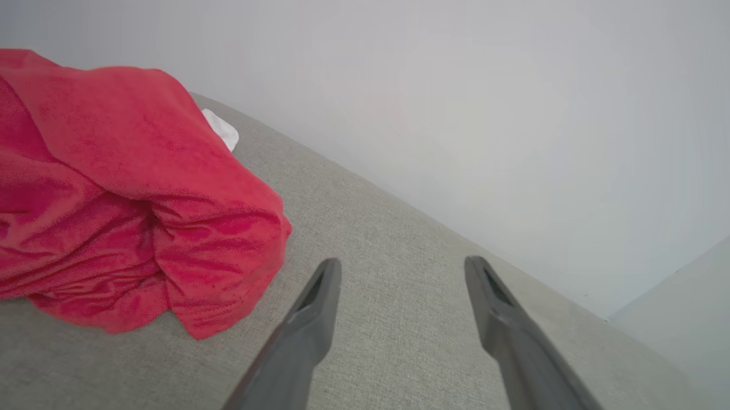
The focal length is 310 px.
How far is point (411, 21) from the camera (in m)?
0.460
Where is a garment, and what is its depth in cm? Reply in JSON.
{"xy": [127, 196], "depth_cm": 13.8}
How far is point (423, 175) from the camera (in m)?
0.598
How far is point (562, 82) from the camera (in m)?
0.491
